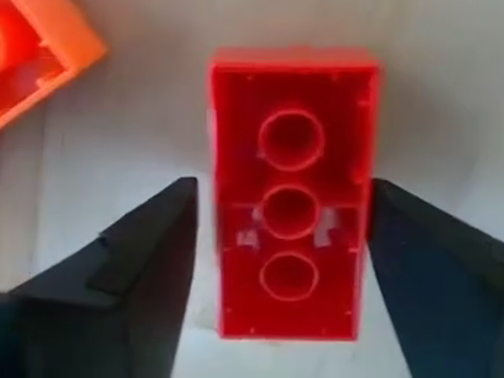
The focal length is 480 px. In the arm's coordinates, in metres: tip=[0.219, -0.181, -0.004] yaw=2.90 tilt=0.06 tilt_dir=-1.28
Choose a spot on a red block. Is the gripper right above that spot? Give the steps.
Red block: at (293, 189)
Spot straight below the gripper: (289, 202)
Error right in the image ~ 0.001 m
Error up in the image ~ 0.010 m
Image right, in the arm's axes = (cos(yaw), sin(yaw)) = (cos(2.90), sin(2.90)) = (-0.971, 0.239)
Image up, in the arm's axes = (-sin(yaw), cos(yaw)) = (-0.239, -0.971)
Move = error right * image right + error up * image up = 0.001 * (-0.971, 0.239) + 0.010 * (-0.239, -0.971) = (-0.003, -0.009) m
Target = tip + move = (0.219, -0.181) + (-0.003, -0.009) = (0.216, -0.190) m
Distance to move = sqrt((-0.003)**2 + (-0.009)**2) = 0.009 m
Lined up (within 0.02 m)? 0.009 < 0.02, so yes
